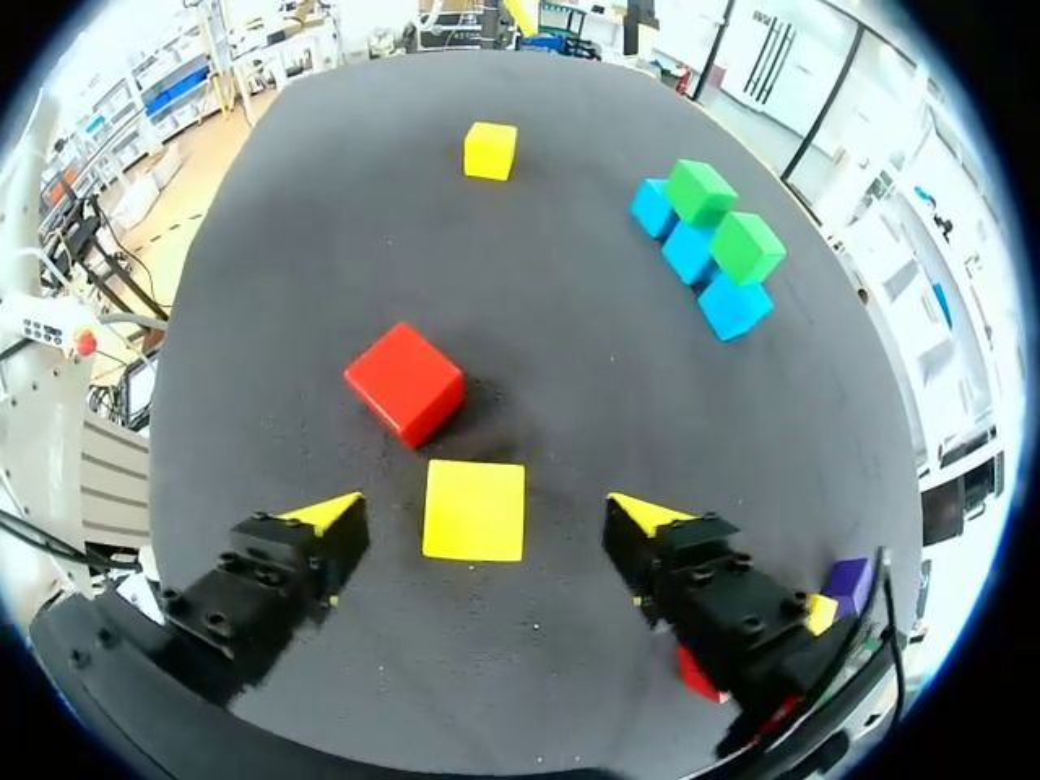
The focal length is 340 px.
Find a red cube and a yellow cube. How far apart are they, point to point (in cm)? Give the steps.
Red cube: pixel (403, 382), depth ~ 10.9 cm
Yellow cube: pixel (472, 509), depth ~ 9.3 cm
Gap in the image plane ~ 4.3 cm
Depth gap = 10.9 - 9.3 = 1.6 cm
Straight-line distance = sqrt(gap in the image plane**2 + depth gap**2) = sqrt(4.3**2 + 1.6**2) = 4.6 cm
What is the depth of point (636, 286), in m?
0.173
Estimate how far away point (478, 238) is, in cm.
17.7
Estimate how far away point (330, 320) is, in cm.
15.0
